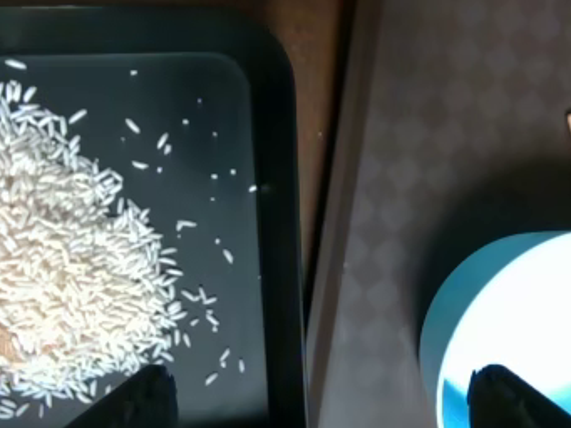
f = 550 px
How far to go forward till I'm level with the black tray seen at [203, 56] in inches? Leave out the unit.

5

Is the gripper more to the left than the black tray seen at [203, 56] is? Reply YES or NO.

NO

